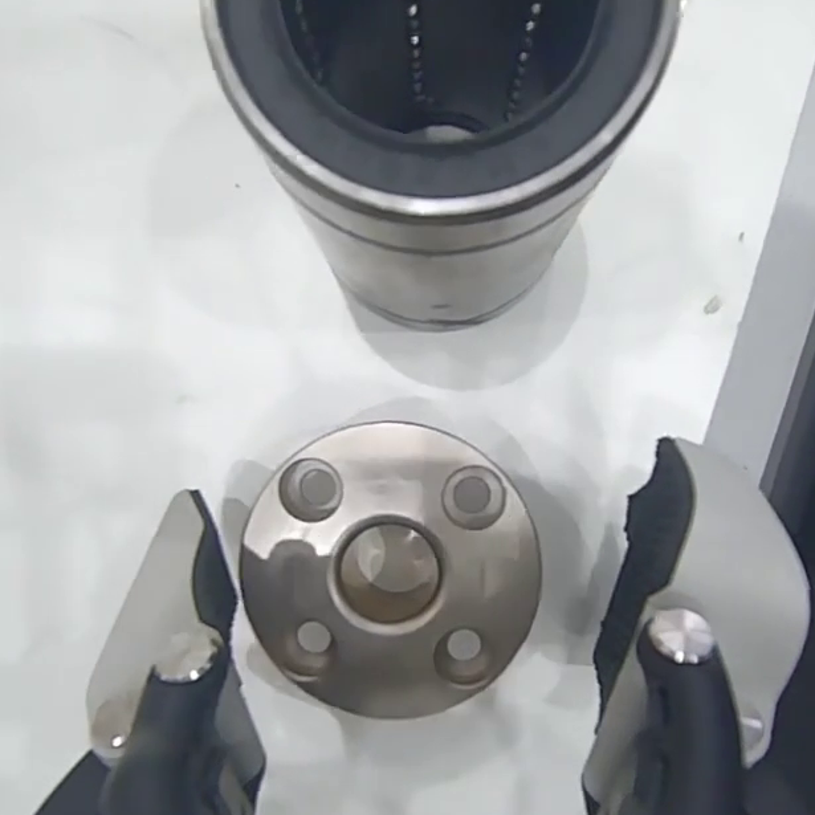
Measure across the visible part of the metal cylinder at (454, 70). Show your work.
Real span ≈ 4.6 cm
Edges: (216, 70), (664, 70)
Apparent span = 664 − 216 = 448 px
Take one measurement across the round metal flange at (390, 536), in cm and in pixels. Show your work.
Real span ≈ 5.6 cm
Edges: (390, 423), (390, 717)
Apparent span = 717 − 423 = 294 px
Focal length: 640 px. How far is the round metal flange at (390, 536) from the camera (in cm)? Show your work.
Depth = focal length × real span / apparent span = 640 × 5.6 / 294 = 12.2 cm
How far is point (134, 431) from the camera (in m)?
0.136
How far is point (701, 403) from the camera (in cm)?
13.3
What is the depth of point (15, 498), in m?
0.138
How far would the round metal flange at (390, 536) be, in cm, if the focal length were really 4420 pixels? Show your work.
Depth = focal length × real span / apparent span = 4420 × 5.6 / 294 = 84.2 cm
